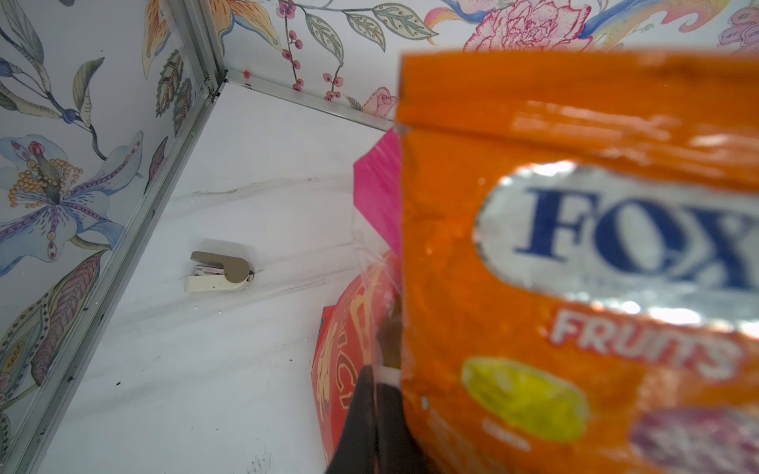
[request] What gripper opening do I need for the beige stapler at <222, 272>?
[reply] About 3.7 cm
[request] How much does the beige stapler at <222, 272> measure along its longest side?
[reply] About 6.2 cm
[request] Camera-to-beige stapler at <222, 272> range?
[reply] About 29.2 cm
